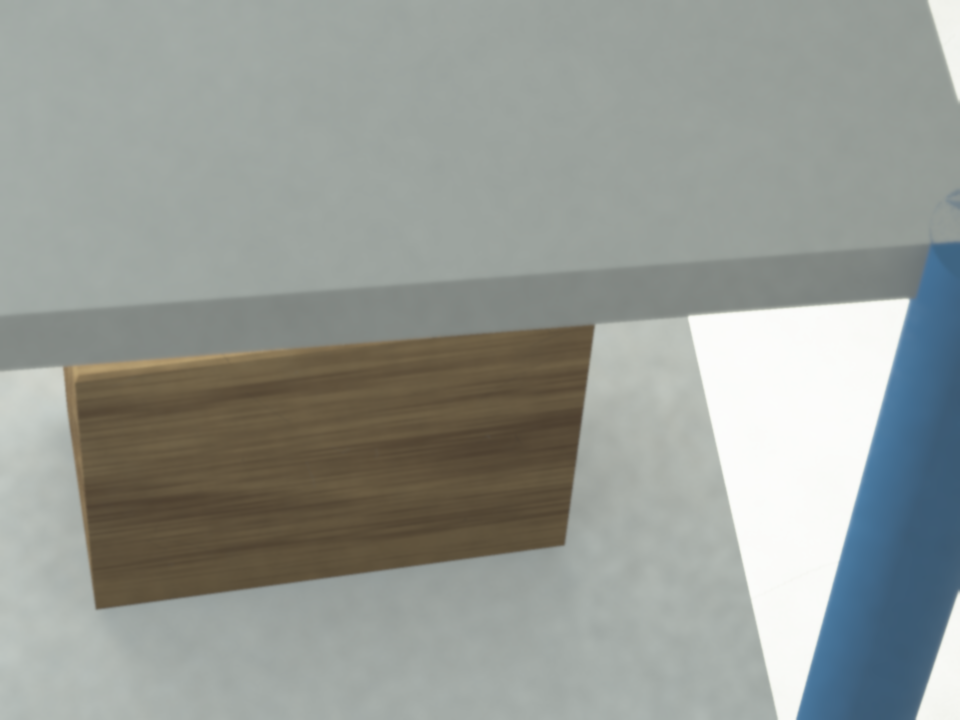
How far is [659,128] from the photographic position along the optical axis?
1.354ft

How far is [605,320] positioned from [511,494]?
6.44 inches

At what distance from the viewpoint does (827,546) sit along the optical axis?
103.6 centimetres

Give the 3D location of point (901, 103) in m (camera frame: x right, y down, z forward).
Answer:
(0.058, -0.035, 0.418)

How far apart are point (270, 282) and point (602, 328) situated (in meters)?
0.230

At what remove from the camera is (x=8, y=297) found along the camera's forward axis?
39.0cm

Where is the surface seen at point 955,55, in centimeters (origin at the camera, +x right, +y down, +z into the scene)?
(18.2, -11.7, 117.3)

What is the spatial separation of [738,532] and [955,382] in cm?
62.4

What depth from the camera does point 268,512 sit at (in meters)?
0.557

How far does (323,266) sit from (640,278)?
0.042 m

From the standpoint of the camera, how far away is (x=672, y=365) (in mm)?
614

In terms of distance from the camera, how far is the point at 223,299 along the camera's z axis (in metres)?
0.392

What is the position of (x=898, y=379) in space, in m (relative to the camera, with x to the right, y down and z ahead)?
(0.058, 0.003, 0.426)

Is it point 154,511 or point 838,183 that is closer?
point 838,183

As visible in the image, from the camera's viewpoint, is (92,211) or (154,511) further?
(154,511)

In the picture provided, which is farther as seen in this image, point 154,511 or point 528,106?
point 154,511

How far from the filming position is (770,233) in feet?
1.322

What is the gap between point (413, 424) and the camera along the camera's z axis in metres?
0.543

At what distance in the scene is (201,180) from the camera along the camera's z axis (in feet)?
1.323

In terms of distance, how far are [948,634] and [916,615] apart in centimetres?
56.4

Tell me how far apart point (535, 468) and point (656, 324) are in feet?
0.225
